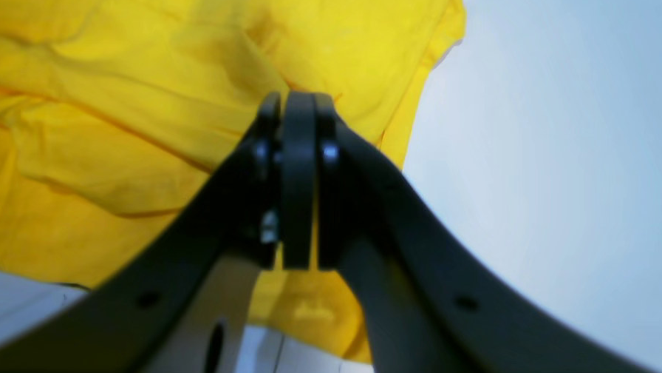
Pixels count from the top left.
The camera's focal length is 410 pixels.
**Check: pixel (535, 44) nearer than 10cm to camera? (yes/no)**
No

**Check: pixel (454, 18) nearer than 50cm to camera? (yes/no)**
Yes

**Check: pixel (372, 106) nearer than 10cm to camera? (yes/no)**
No

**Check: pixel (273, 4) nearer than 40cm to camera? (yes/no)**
Yes

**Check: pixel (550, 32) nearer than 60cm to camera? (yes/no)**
Yes

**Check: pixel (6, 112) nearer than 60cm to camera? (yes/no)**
Yes

